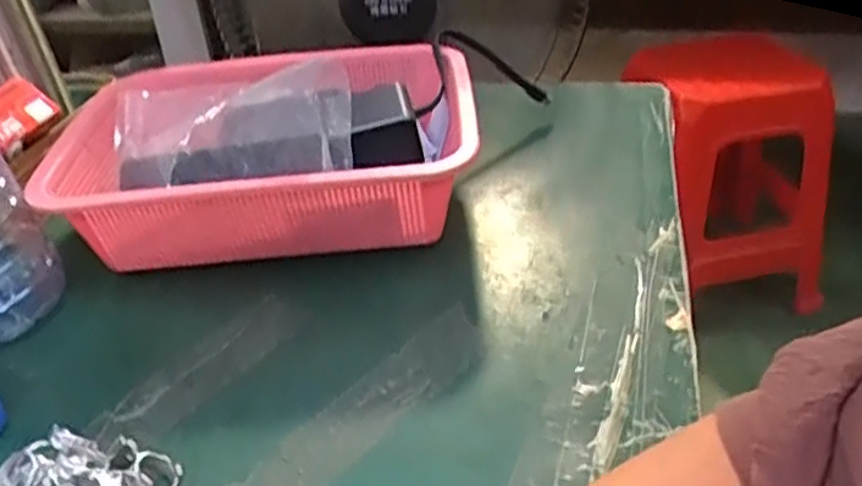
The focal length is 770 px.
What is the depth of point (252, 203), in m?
0.537
